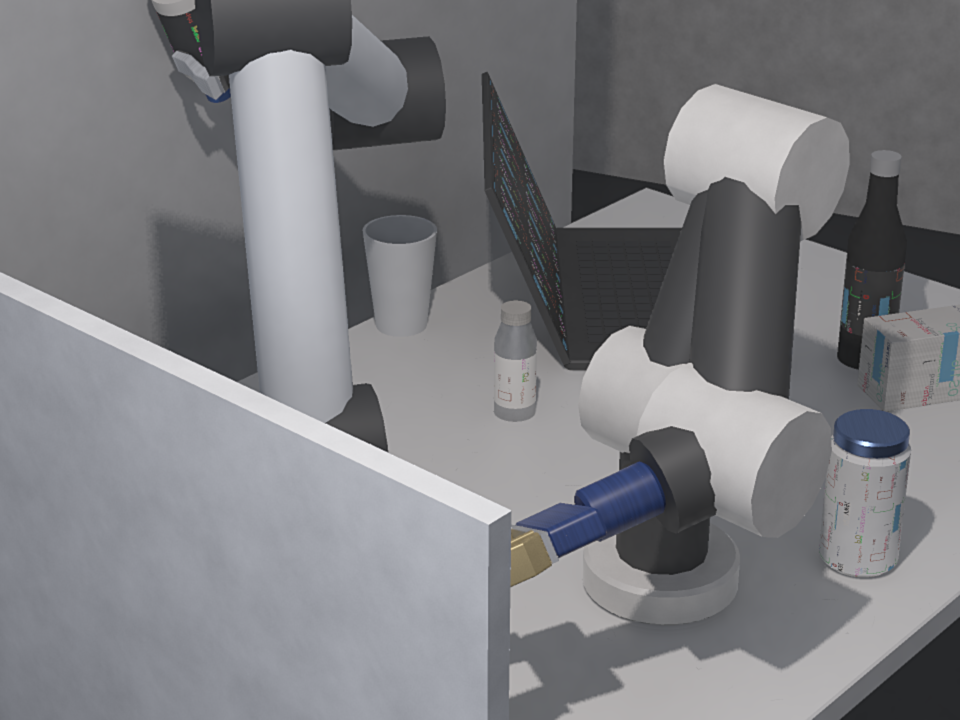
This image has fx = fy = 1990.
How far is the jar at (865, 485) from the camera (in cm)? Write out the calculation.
Actual span ≈ 14.7 cm
Opposite edges: (855, 576), (874, 410)
Apparent span = √((874 - 855)² + (576 - 410)²) = 167 px
Depth = focal length · actual span / apparent span = 1990 · 14.7 / 167 = 175.2 cm
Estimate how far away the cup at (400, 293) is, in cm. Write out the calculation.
Actual span ≈ 13.3 cm
Opposite edges: (400, 215), (400, 336)
Apparent span = 336 - 215 = 121 px
Depth = focal length · actual span / apparent span = 1990 · 13.3 / 121 = 218.7 cm
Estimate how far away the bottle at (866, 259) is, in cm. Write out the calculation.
Actual span ≈ 5.9 cm
Opposite edges: (846, 257), (904, 263)
Apparent span = √((904 - 846)² + (263 - 257)²) = 58 px
Depth = focal length · actual span / apparent span = 1990 · 5.9 / 58 = 202.4 cm
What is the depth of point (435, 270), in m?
2.477
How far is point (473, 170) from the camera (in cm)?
247.2
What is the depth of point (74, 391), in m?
1.378
